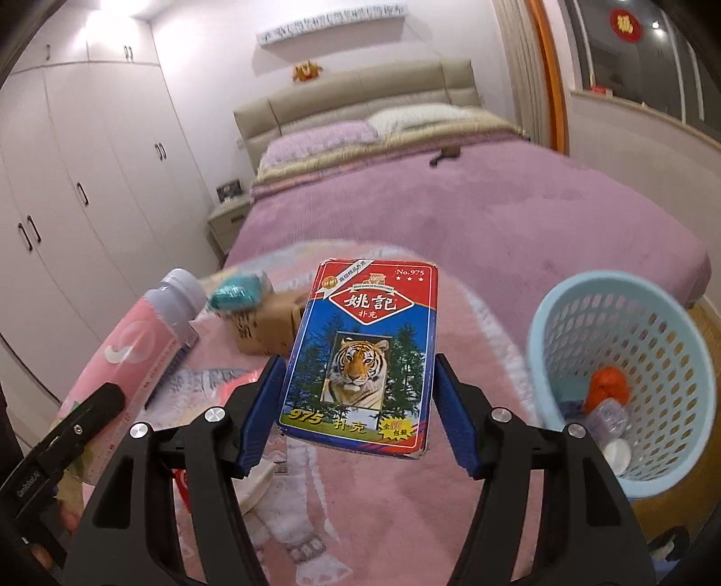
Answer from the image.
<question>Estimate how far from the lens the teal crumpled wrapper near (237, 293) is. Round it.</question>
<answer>about 24 centimeters</answer>
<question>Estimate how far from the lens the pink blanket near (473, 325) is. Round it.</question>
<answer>about 23 centimeters</answer>
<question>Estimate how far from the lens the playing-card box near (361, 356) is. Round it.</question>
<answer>about 11 centimeters</answer>
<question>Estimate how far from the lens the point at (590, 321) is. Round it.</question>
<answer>about 27 centimeters</answer>
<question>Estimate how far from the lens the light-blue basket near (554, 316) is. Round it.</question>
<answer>about 24 centimeters</answer>
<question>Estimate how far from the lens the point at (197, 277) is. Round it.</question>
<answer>about 168 centimeters</answer>
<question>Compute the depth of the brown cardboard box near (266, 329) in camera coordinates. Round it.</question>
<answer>about 25 centimeters</answer>
